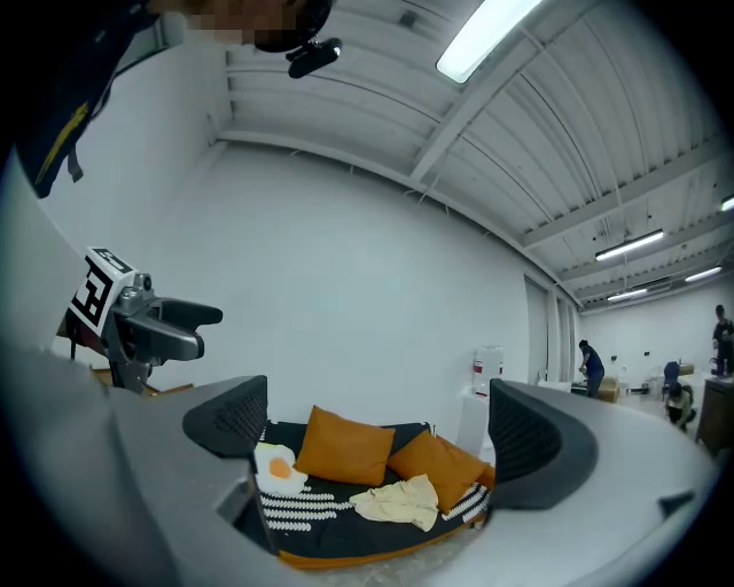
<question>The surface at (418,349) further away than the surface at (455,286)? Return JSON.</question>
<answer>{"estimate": false}</answer>
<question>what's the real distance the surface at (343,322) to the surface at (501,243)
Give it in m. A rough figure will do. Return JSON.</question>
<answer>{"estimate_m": 2.7}</answer>
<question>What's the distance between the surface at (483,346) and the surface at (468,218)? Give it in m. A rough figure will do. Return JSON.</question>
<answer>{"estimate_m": 1.7}</answer>
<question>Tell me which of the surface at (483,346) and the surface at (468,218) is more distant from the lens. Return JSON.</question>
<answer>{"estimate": "surface at (468,218)"}</answer>
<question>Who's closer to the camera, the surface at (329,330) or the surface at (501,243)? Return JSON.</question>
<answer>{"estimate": "surface at (329,330)"}</answer>
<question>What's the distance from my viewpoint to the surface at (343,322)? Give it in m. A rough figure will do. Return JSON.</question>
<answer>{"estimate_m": 1.2}</answer>
